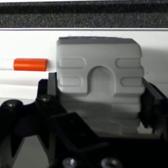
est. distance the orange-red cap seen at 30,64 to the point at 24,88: 1.5 inches.
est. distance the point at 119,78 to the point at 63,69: 1.6 inches.
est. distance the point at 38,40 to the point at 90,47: 5.0 inches.
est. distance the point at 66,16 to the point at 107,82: 32.0 inches.
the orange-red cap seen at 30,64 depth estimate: 10.2 inches.
